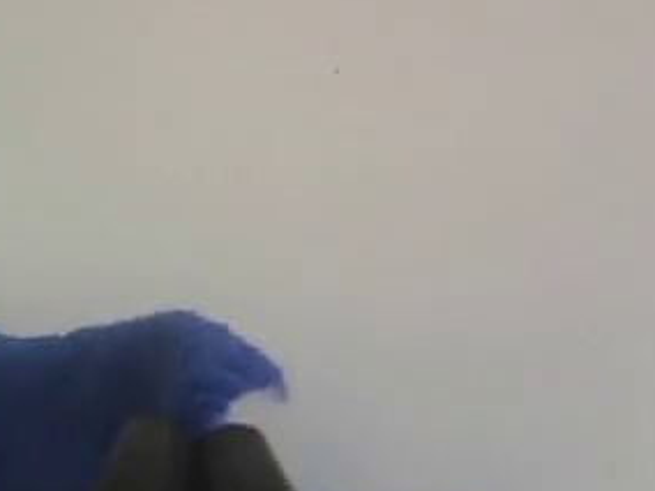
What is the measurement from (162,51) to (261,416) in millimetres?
77

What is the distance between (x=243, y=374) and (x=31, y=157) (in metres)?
0.064

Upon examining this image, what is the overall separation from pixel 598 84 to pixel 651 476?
71 mm

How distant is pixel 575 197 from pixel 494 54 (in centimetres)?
3.2

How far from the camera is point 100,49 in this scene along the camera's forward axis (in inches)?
8.96

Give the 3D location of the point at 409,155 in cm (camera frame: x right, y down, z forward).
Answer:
(1.5, -1.7, 21.6)

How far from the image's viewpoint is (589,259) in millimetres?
207

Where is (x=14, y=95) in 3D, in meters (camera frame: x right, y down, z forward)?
(-0.064, -0.031, 0.226)

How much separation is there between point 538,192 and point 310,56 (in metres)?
0.051

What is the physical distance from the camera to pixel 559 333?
8.02 inches

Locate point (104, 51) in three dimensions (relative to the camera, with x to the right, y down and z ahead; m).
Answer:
(-0.045, -0.040, 0.227)

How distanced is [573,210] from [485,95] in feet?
0.089

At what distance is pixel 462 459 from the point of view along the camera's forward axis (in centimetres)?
19.8

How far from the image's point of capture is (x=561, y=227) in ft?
0.687

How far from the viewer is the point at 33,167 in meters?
0.220

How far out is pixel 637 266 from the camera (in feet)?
0.677

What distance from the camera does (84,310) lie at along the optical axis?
0.210 m

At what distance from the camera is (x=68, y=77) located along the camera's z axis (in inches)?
8.90
